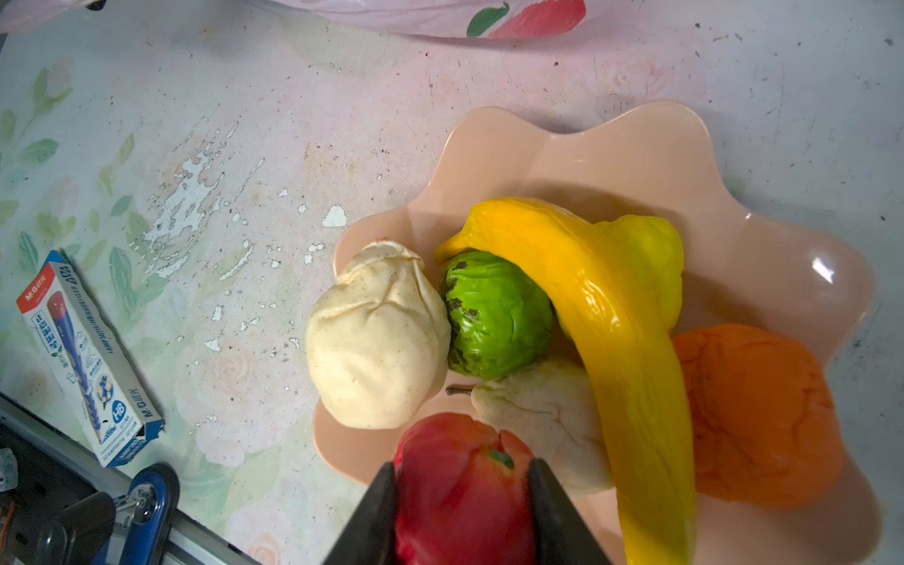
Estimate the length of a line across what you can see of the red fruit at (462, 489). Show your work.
Actual size ≈ 3.4 cm
Edge pixels: (398, 490), (528, 488)
Size in pixels = √((528 − 398)² + (490 − 488)²) = 130 px
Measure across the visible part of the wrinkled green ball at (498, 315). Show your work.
Actual size ≈ 5.7 cm
Edge pixels: (491, 254), (505, 376)
Size in pixels = √((505 − 491)² + (376 − 254)²) = 123 px
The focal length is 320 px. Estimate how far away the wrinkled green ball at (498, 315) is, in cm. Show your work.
Depth = focal length × actual size ÷ size in pixels = 320 × 5.7 ÷ 123 = 14.8 cm
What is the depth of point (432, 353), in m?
0.14
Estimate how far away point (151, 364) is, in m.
0.27
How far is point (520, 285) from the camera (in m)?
0.15
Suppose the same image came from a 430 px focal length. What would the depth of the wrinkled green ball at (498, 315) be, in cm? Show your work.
Depth = focal length × actual size ÷ size in pixels = 430 × 5.7 ÷ 123 = 19.9 cm
